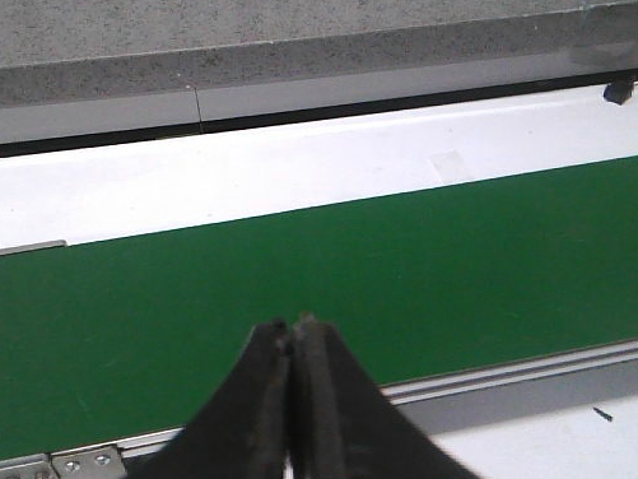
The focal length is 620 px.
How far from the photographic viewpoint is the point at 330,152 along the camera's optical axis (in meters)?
0.597

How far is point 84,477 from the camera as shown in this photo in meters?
0.341

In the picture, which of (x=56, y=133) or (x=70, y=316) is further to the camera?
(x=56, y=133)

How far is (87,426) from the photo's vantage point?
0.334m

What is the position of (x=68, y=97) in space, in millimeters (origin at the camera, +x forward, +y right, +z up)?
(556, -227, 129)

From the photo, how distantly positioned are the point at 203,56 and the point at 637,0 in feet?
1.338

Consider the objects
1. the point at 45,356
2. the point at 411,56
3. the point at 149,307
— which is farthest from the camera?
the point at 411,56

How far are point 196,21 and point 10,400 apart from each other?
37.9 cm

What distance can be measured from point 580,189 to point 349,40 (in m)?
0.240

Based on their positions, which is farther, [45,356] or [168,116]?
[168,116]

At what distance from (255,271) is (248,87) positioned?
0.821 ft

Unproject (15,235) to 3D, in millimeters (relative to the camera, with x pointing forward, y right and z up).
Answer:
(520, -256, 4)

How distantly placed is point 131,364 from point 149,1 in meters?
0.395

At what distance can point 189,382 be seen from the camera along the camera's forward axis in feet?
1.154

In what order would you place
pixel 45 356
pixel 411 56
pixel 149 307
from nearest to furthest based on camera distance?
pixel 45 356
pixel 149 307
pixel 411 56

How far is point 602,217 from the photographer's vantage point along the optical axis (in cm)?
43.8

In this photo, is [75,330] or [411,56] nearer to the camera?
[75,330]

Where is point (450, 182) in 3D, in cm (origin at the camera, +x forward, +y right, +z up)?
(56.7, 11.8, 5.1)

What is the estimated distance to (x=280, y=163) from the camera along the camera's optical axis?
0.585 metres

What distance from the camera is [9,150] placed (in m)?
0.592

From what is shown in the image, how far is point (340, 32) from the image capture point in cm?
56.2

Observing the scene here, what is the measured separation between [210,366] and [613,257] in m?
0.264

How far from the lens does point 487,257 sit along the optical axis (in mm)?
415
